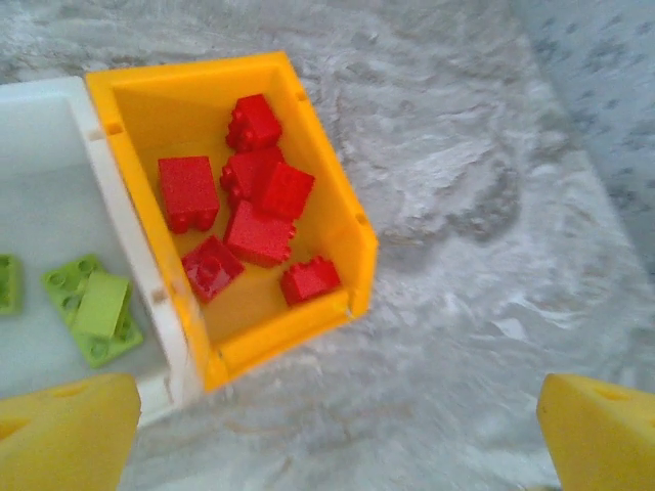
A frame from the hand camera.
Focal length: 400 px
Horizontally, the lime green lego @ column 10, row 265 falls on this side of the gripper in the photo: left
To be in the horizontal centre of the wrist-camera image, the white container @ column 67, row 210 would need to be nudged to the right.
